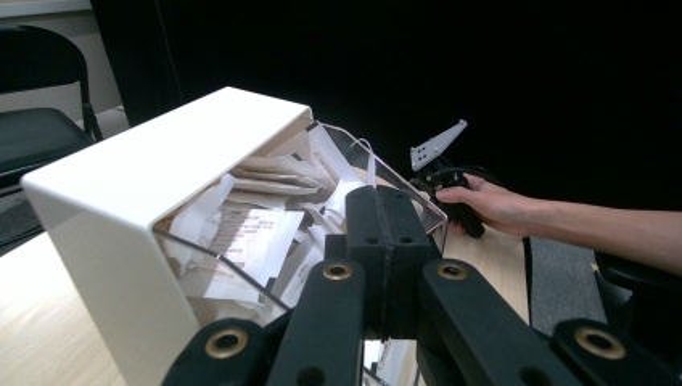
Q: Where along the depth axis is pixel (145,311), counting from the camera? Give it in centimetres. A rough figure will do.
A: Pixel (145,311) appears at a camera distance of 16 cm.
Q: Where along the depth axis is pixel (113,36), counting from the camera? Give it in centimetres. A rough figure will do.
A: Pixel (113,36) appears at a camera distance of 118 cm.
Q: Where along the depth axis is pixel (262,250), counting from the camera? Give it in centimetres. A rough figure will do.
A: Pixel (262,250) appears at a camera distance of 16 cm.
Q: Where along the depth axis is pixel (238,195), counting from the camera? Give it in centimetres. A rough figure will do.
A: Pixel (238,195) appears at a camera distance of 19 cm.
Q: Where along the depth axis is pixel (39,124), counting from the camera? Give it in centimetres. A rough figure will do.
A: Pixel (39,124) appears at a camera distance of 111 cm.
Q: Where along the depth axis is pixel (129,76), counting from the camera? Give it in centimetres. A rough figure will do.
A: Pixel (129,76) appears at a camera distance of 128 cm.
